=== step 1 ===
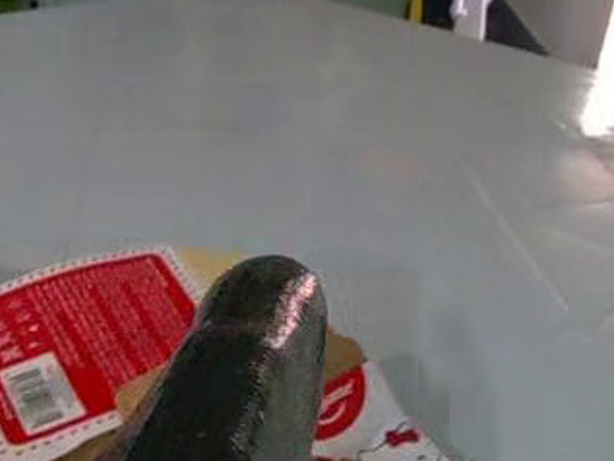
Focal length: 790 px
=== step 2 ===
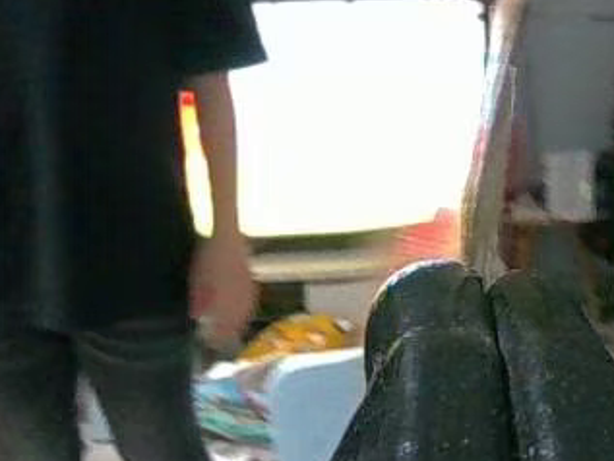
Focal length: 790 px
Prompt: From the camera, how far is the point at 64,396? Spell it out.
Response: forty-three inches

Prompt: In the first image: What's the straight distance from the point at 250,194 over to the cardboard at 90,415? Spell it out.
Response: seven inches

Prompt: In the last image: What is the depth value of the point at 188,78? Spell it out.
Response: thirty-nine inches

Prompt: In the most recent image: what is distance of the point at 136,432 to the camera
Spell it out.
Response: forty-three inches

